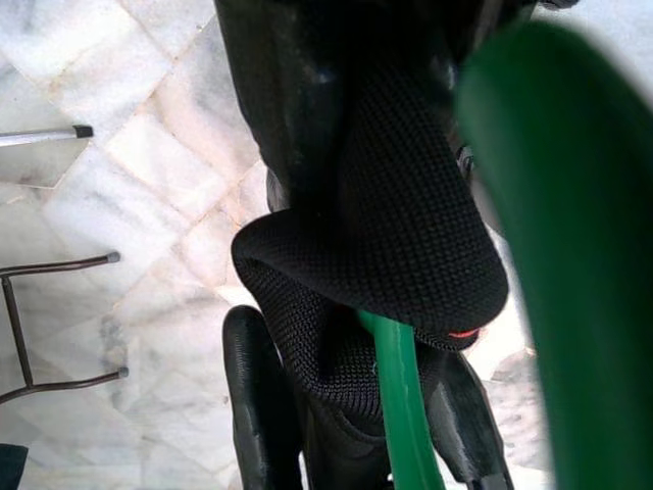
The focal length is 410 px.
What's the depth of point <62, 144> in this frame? 34.2 inches.
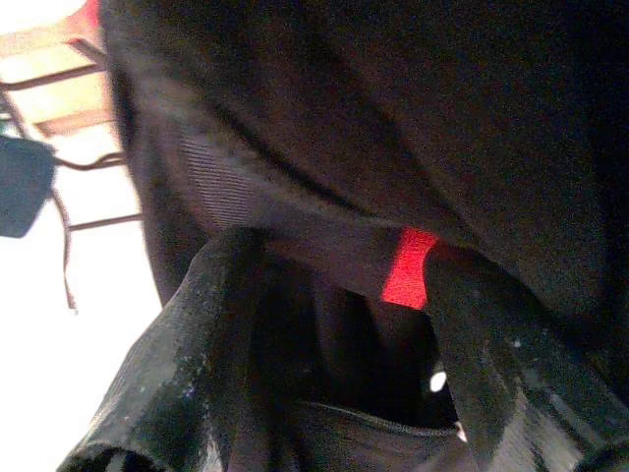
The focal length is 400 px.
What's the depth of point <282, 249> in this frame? 4.3 inches.
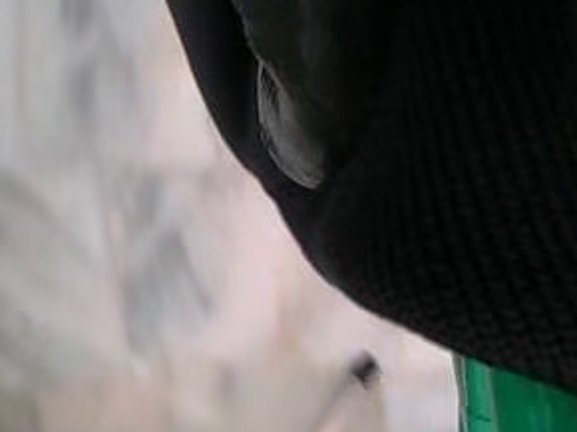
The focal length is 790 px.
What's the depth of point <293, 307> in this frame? 36.5 inches.
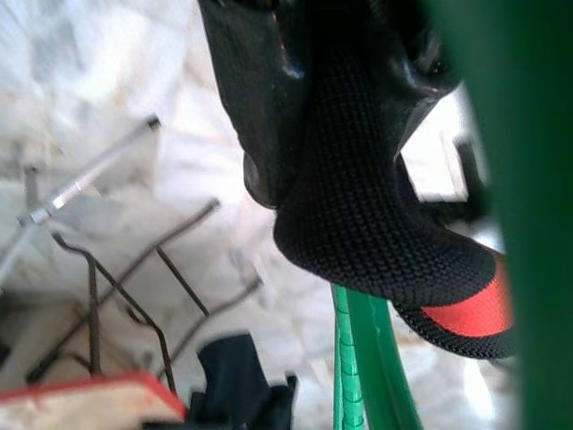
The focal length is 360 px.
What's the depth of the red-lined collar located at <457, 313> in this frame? 3.0 inches.
